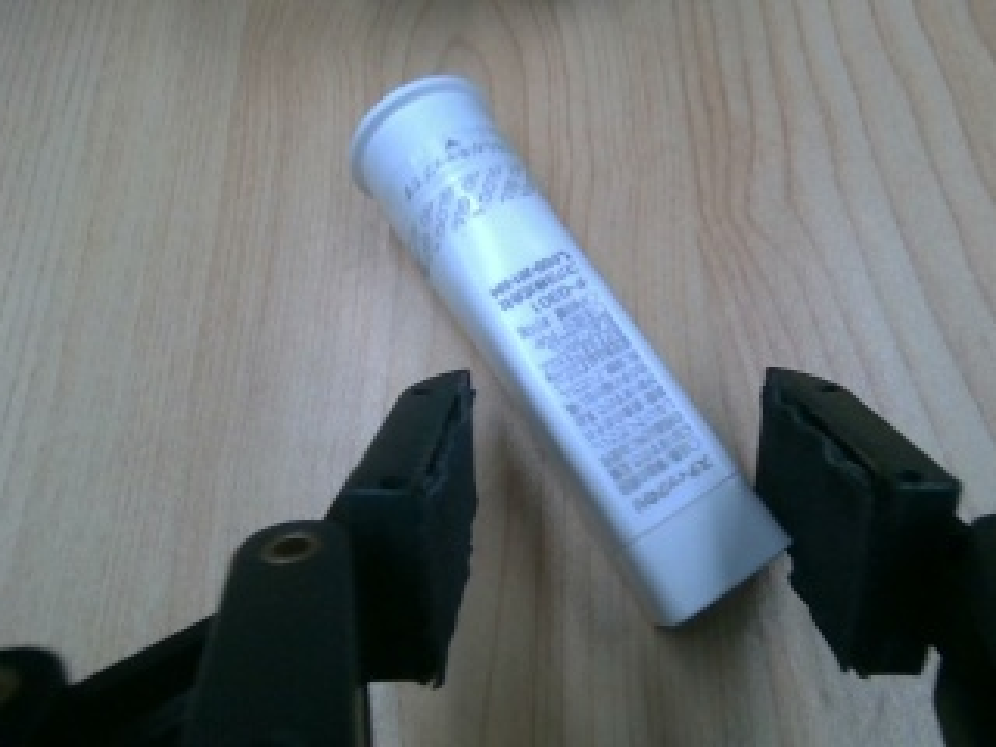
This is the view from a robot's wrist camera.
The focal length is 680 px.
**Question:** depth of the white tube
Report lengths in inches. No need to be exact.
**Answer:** ~4 inches

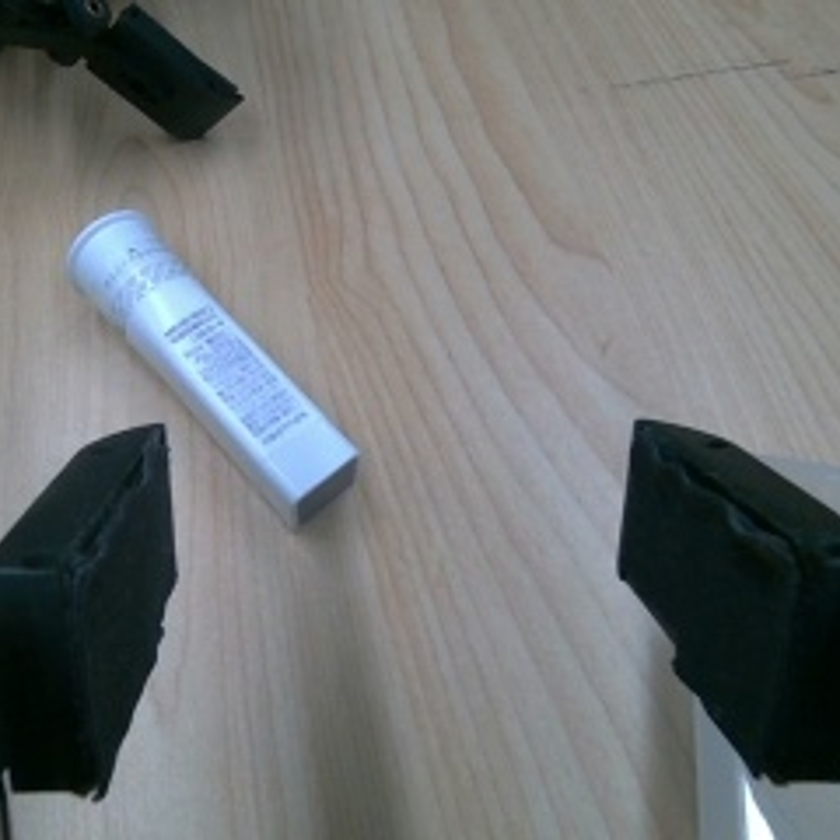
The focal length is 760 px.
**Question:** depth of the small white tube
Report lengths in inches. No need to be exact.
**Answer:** ~7 inches

